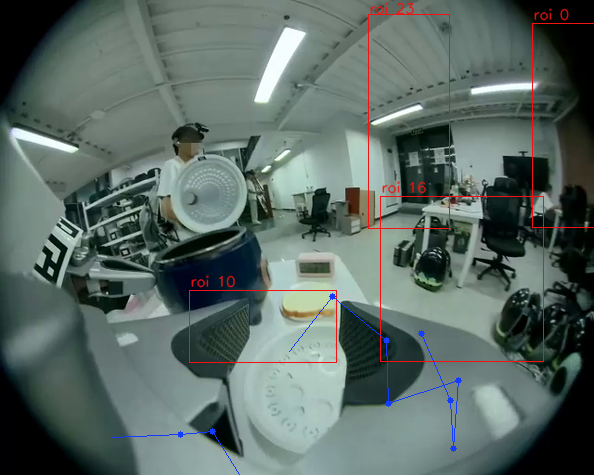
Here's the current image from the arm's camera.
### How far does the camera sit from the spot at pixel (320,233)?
3.33 m from the camera.

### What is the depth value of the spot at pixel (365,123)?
It's roughly 2.83 m from the lens.

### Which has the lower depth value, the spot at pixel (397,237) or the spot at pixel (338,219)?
That's the spot at pixel (397,237).

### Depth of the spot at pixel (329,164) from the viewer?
About 3.48 m from the camera.

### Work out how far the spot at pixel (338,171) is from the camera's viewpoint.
3.27 m or so.

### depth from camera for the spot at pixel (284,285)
It's roughly 0.46 m from the lens.

